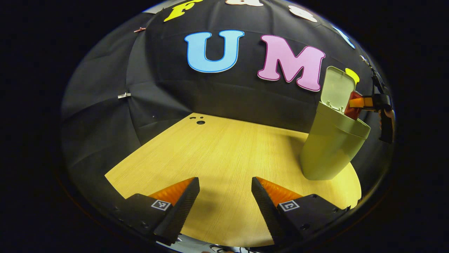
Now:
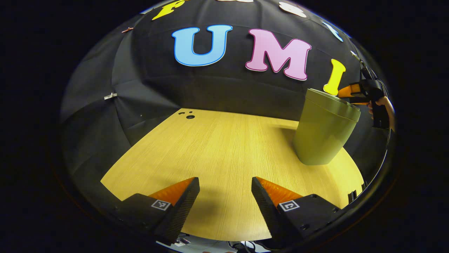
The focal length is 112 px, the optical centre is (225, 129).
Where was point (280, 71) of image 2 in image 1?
[292, 81]
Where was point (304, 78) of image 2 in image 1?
[317, 89]
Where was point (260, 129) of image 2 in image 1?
[268, 140]
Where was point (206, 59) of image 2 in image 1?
[218, 66]
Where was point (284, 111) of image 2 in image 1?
[295, 122]
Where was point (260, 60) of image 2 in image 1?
[272, 69]
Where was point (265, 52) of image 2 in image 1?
[277, 60]
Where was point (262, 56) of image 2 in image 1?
[275, 65]
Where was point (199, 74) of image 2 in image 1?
[212, 80]
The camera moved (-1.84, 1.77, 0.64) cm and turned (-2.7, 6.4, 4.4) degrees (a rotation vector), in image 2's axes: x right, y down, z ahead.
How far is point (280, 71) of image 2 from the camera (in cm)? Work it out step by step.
In image 1: (292, 81)
Lens distortion: too large to triangulate
Depth ≈ 46.4 cm
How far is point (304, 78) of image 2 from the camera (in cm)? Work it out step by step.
In image 1: (317, 89)
Lens distortion: too large to triangulate
Depth ≈ 45.3 cm
